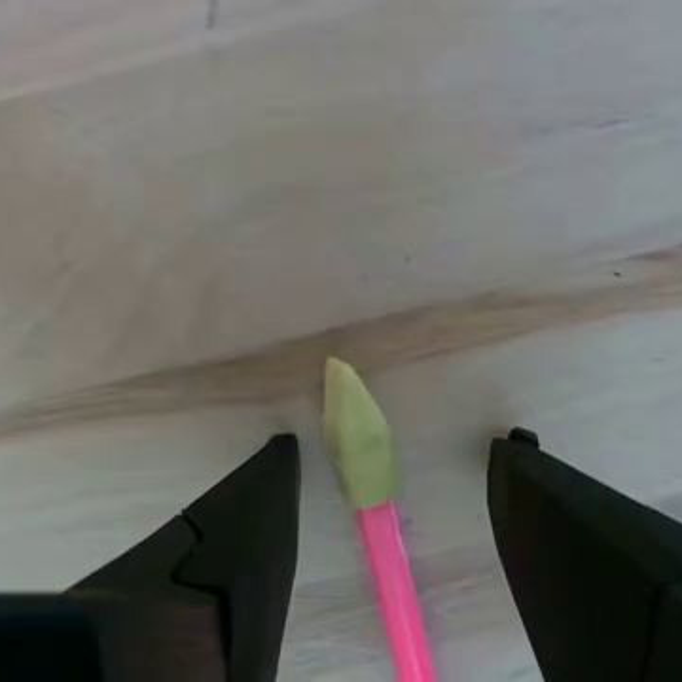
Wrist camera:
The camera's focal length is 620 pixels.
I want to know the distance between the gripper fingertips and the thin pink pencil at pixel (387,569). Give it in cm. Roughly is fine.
The Euclidean distance from the gripper fingertips to the thin pink pencil at pixel (387,569) is 2cm.
